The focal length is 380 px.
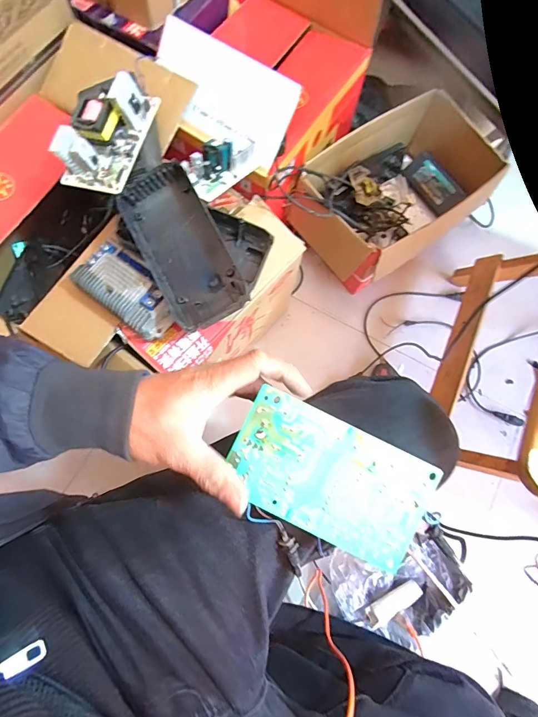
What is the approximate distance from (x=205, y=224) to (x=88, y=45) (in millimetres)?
467

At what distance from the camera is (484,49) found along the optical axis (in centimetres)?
90.1

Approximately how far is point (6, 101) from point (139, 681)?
0.88 meters

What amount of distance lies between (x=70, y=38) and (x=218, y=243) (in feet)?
1.76

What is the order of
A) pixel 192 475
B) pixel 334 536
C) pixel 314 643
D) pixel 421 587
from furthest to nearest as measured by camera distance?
pixel 421 587, pixel 314 643, pixel 334 536, pixel 192 475

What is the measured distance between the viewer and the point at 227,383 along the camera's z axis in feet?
0.94

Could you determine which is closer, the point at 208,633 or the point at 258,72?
the point at 208,633

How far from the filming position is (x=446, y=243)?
1.00 meters

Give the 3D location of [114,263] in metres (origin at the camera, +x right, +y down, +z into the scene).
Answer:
(-0.221, -0.136, 0.543)

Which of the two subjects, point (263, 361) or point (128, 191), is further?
point (128, 191)

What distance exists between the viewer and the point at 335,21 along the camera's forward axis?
0.70m

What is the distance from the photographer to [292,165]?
0.72 meters

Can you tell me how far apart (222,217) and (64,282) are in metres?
0.27

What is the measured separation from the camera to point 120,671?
0.30 m

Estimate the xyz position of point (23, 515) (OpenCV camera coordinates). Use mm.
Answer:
(-260, 166, 402)

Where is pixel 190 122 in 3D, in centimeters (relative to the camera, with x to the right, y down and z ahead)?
(-14.1, -42.5, 68.3)

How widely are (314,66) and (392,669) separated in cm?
99.2

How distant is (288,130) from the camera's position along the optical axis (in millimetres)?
666

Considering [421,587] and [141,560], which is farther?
[421,587]

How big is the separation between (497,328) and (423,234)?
298mm

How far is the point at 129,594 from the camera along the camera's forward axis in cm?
32.1

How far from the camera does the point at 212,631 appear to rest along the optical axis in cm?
32.9

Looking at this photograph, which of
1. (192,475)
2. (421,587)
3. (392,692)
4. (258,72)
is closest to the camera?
(192,475)
